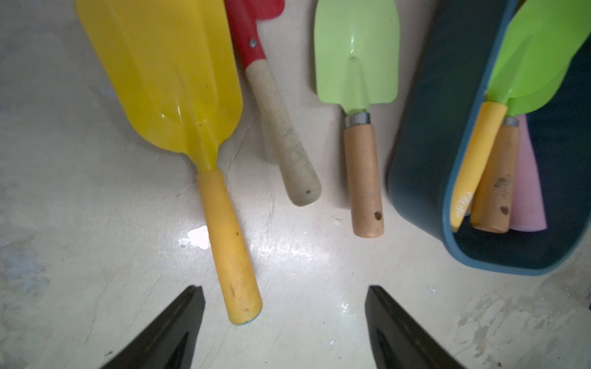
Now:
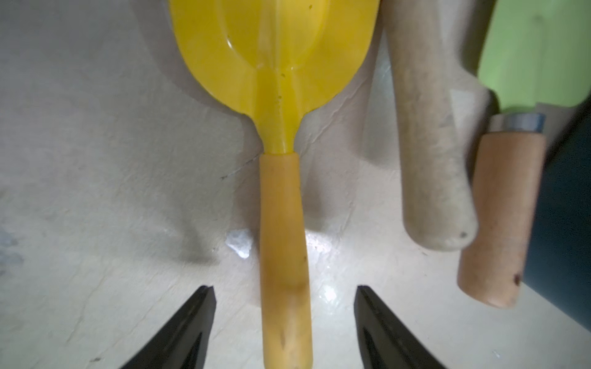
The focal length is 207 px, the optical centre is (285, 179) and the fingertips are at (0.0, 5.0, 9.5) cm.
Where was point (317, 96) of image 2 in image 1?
[224, 132]
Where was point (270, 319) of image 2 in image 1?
[222, 278]
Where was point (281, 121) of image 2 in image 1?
[203, 151]
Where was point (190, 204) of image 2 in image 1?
[159, 218]
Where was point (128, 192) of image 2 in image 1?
[116, 218]
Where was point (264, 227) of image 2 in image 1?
[207, 219]
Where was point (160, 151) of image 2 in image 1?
[133, 187]
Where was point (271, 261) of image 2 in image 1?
[214, 239]
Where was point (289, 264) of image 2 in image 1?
[226, 238]
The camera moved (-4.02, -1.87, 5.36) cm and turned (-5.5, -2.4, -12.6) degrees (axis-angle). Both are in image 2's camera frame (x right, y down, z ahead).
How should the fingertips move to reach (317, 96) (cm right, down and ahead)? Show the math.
In image 1: (224, 132)
Lens distortion: small
Without the rotation = (224, 132) rotated by (5.5, 2.4, 12.6) degrees = (246, 100)
Shift in x = 246 - 317 = -71 px
Pixels from centre = 246 - 285 = -39 px
Depth = (focal length × move right - pixels from centre × move ahead) / shift = (207 × (-4.02) - (-39) × 5.36) / (-71) = (-832.14 - (-209.04)) / (-71) = -623.1 / (-71) = 8.8 cm
Right of the camera ≈ 1.3 cm
Down from the camera ≈ -3.3 cm
From the fingertips = (right, down, depth) - fingertips = (1.3, -3.3, 8.8) - (0.0, 5.0, 9.5) = (1.3, -8.3, -0.7) cm
Between the fingers? no
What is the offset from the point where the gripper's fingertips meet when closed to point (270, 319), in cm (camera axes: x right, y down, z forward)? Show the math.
In image 1: (222, 278)
Lens distortion: small
Without the rotation = (222, 278) rotated by (5.5, 2.4, 12.6) degrees = (217, 239)
Shift in y = 239 - 319 = -80 px
Pixels from centre = 239 - 179 = 60 px
Depth = (focal length × move down - pixels from centre × move ahead) / shift = (207 × (-1.87) - 60 × 5.36) / (-80) = (-387.09 - 321.6) / (-80) = -708.69 / (-80) = 8.9 cm
Right of the camera ≈ -0.7 cm
Down from the camera ≈ 5.6 cm
From the fingertips = (right, down, depth) - fingertips = (-0.7, 5.6, 8.9) - (0.0, 5.0, 9.5) = (-0.7, 0.6, -0.6) cm
Between the fingers? yes
